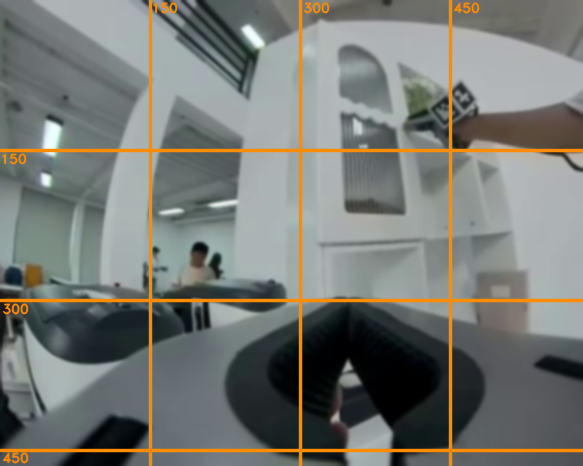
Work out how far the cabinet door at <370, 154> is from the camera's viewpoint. 451 mm
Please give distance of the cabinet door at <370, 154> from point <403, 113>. 206 mm
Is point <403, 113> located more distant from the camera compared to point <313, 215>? yes
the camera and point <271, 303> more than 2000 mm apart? no
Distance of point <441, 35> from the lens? 983 mm
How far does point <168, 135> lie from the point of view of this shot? 2321 mm
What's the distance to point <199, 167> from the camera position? 3358 mm
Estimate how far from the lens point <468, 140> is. 347 mm
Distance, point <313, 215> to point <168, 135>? 2681 mm
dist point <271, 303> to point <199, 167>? 2951 mm
